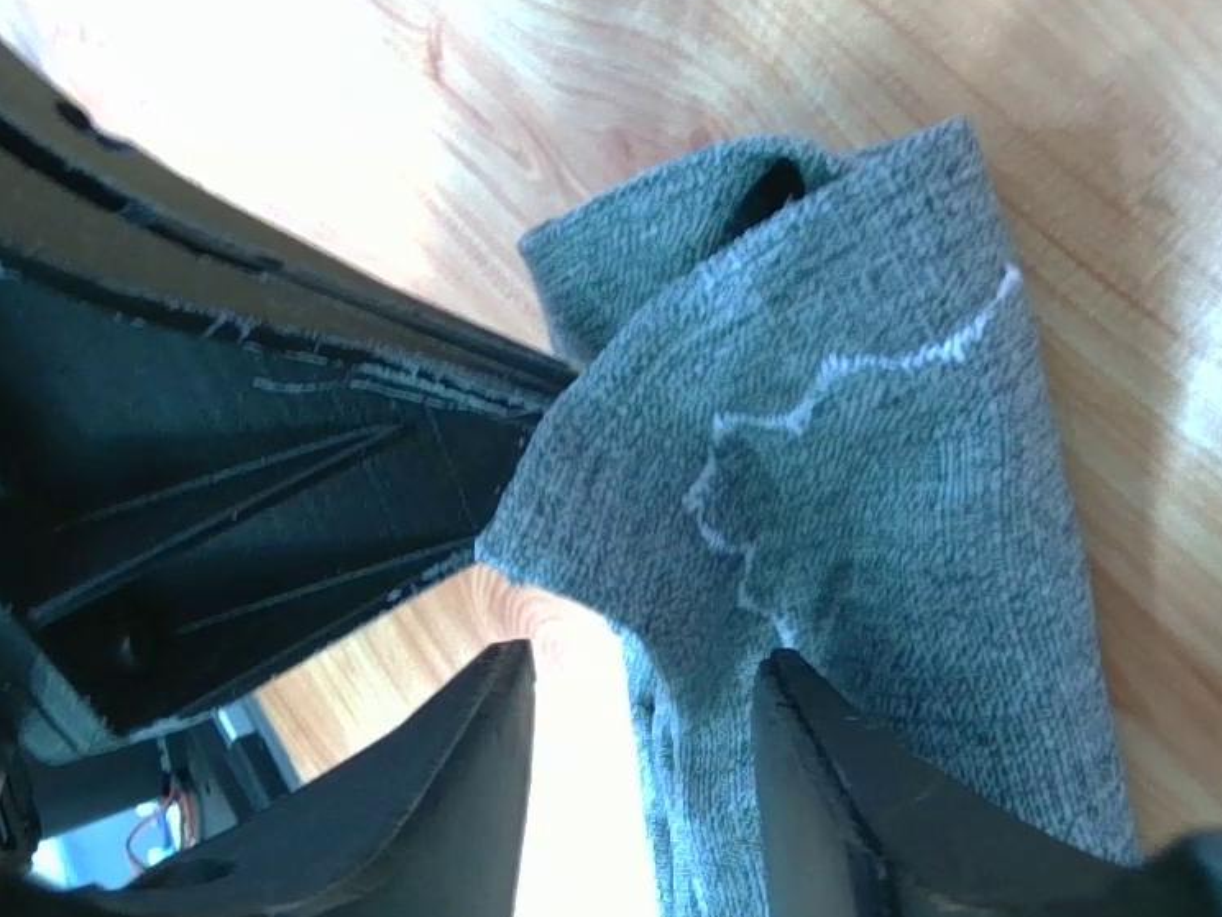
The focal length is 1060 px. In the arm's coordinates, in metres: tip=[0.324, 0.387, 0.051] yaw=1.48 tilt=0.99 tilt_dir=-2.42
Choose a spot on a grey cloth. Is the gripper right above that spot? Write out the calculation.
Grey cloth: at (790, 483)
Spot straight below the gripper: (651, 660)
Error right in the image ≈ 0.019 m
Error up in the image ≈ 0.028 m
Image right, in the arm's axes = (cos(yaw), sin(yaw)) = (cos(1.48), sin(1.48)) = (0.091, 0.996)
Image up, in the arm's axes = (-sin(yaw), cos(yaw)) = (-0.996, 0.091)
Move = error right × image right + error up × image up = 0.019 × (0.091, 0.996) + 0.028 × (-0.996, 0.091) = (-0.026, 0.021) m
New position = tip + move = (0.324, 0.387) + (-0.026, 0.021) = (0.298, 0.408) m
Distance to move = √((-0.026)² + 0.021²) = 0.033 m
Lined up (within 0.02 m)? 0.033 ≥ 0.02, so no
